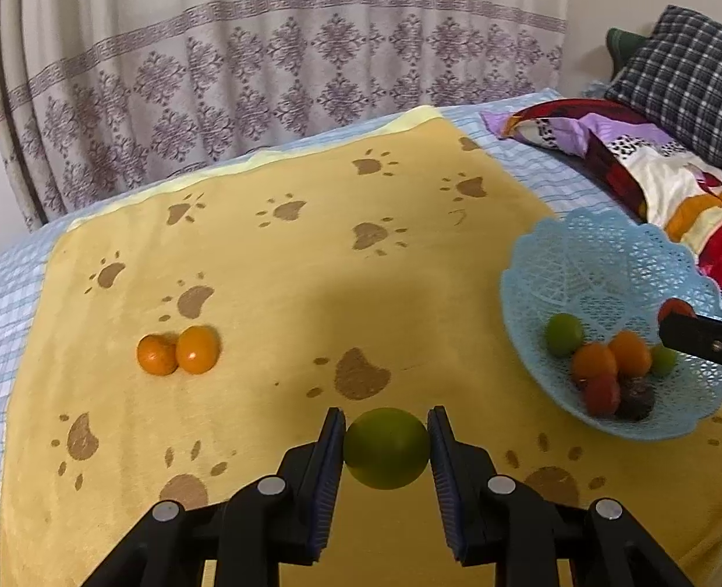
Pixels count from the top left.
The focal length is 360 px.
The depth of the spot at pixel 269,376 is 26.4 cm.
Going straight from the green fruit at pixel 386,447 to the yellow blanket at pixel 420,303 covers 20.6 cm.
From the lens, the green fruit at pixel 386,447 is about 10.2 cm away.
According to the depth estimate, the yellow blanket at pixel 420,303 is 30.0 cm from the camera.
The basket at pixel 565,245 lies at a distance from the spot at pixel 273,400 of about 28.1 cm.
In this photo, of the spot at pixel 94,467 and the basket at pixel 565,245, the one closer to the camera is the spot at pixel 94,467.
